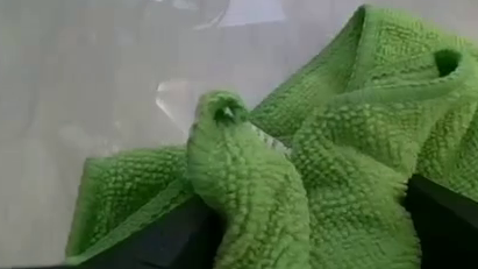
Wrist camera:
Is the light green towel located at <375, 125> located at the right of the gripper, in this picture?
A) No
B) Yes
B
